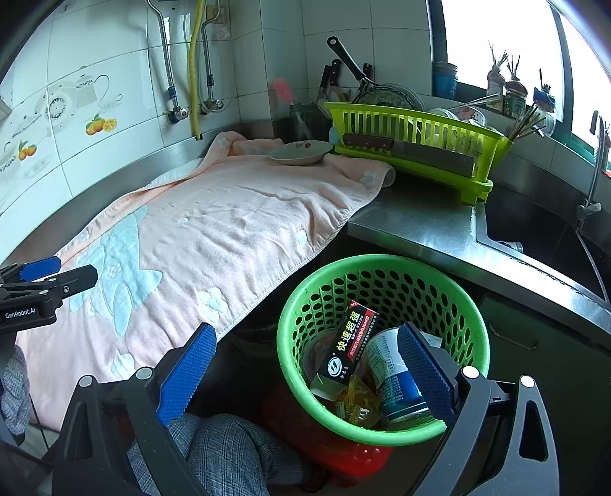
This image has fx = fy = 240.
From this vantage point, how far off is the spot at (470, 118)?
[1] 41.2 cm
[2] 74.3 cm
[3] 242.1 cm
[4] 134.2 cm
[1] 41.2 cm
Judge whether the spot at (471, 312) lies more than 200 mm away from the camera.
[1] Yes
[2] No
[1] Yes
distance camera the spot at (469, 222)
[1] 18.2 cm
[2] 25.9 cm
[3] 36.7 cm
[3] 36.7 cm
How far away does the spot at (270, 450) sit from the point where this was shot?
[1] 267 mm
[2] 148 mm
[1] 267 mm
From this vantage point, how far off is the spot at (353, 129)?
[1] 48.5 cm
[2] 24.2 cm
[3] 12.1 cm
[1] 48.5 cm
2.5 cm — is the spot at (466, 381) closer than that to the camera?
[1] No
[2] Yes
[1] No
